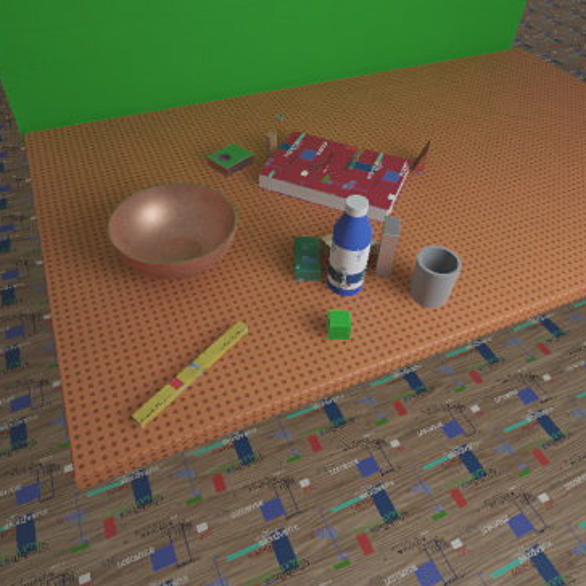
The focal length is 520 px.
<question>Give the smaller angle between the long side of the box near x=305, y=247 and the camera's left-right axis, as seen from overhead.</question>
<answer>Around 89 deg</answer>
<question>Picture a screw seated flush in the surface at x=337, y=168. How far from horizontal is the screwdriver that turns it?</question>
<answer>Around 90 deg</answer>
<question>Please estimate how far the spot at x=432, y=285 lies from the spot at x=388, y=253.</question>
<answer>Around 80 mm</answer>
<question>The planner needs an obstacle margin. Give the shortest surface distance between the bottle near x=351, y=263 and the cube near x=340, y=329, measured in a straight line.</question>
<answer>Around 51 mm</answer>
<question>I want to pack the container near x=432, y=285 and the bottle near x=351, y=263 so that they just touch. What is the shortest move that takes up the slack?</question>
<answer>Around 67 mm</answer>
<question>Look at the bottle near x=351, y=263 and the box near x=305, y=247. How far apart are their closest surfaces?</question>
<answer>Around 10 mm</answer>
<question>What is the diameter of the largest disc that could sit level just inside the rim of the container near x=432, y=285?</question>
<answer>Around 52 mm</answer>
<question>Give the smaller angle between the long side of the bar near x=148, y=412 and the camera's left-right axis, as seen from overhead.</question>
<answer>Around 52 deg</answer>
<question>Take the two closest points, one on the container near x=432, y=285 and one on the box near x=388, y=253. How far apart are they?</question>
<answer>Around 31 mm</answer>
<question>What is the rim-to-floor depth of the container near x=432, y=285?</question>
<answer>Around 63 mm</answer>
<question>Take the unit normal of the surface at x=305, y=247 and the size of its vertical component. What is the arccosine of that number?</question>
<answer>Around 0 deg</answer>
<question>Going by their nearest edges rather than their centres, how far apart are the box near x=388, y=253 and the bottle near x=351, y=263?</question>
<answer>Around 22 mm</answer>
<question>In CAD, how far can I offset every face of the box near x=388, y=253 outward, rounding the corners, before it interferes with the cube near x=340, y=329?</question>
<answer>Around 105 mm</answer>
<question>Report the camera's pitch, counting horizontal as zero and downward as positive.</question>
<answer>Around 48 deg</answer>
